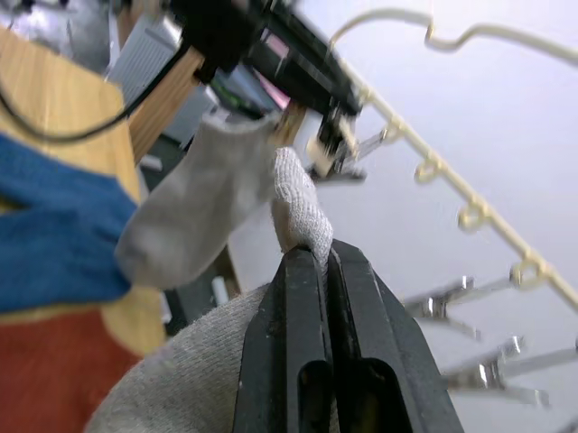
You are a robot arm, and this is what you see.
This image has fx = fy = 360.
depth from camera for the spot at [271, 63]
Reply in plain English. -> Along the camera's viewing axis, the spot at [271, 63] is 16.9 cm out.
the spot at [53, 208] further from lens than the spot at [201, 132] -> yes
Say how far the spot at [201, 132] is from the spot at [53, 208]. Reply in plain English. -> The actual distance between the spot at [201, 132] and the spot at [53, 208] is close to 15.6 cm.
